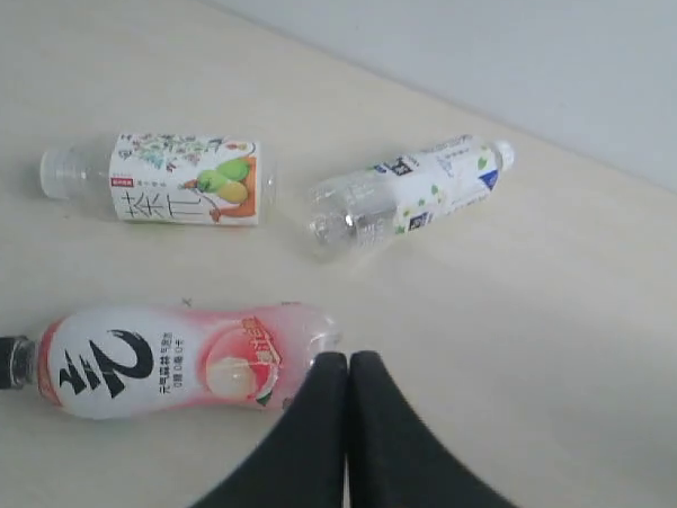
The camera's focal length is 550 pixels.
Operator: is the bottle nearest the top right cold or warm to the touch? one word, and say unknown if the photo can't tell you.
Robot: unknown
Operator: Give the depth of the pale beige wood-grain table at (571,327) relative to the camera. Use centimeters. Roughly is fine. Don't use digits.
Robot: forty-five centimetres
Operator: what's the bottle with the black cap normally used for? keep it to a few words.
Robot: holding a drink
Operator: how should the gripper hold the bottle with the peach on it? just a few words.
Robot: gently around the middle
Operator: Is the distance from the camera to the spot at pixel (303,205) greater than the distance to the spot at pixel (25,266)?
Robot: yes
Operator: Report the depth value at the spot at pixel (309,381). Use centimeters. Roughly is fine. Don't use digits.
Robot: ten centimetres
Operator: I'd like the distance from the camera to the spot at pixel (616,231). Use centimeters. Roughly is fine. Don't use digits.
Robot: fifty-three centimetres
